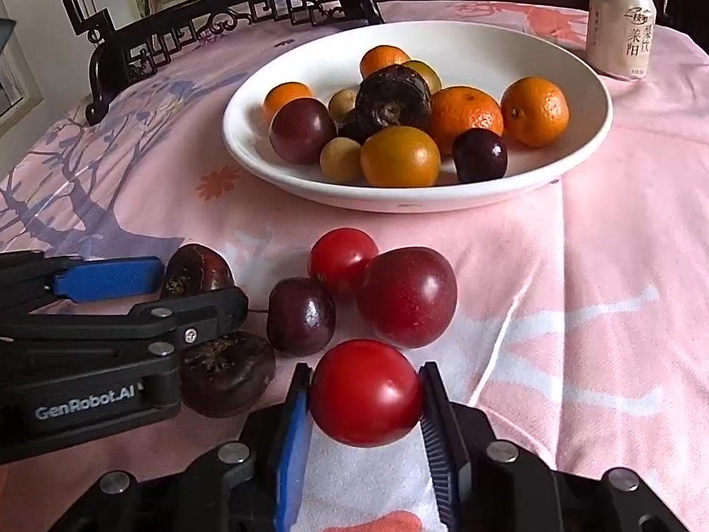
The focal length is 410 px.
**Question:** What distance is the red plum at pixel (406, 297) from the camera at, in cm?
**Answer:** 13.9 cm

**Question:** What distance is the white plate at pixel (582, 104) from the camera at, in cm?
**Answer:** 22.5 cm

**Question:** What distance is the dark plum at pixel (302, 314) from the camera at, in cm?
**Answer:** 15.1 cm

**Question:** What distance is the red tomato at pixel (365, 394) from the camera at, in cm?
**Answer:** 10.0 cm

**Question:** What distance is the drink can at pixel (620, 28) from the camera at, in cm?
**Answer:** 26.0 cm

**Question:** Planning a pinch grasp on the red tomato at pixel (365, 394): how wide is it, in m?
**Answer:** 0.030 m

